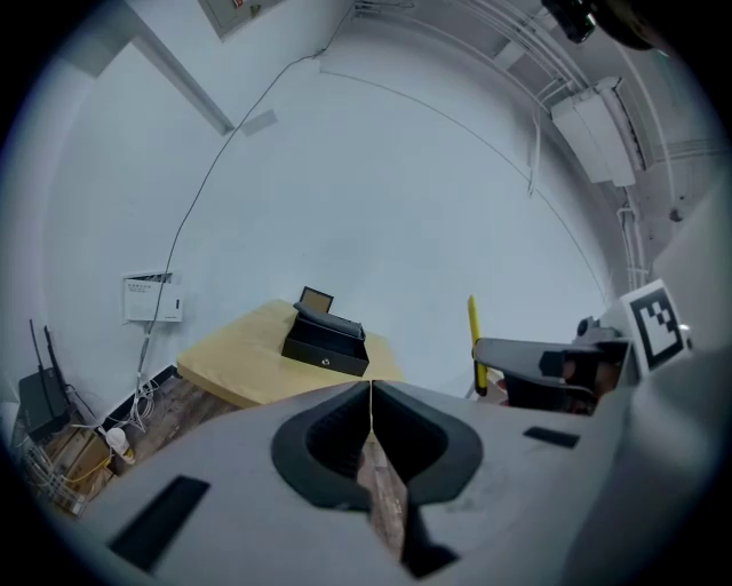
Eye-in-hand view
Prompt: Depth of point 235,172 from the viewer? Use millimeters. Roughly is fine. Leave out the unit.
Response: 652

Prompt: Is point 423,313 more distant from the camera than 2000 mm? (Y/N)
Response: N

Prompt: Depth estimate for point 246,363, please. Use millimeters. Roughly is fine. Leave out the unit.
Response: 328

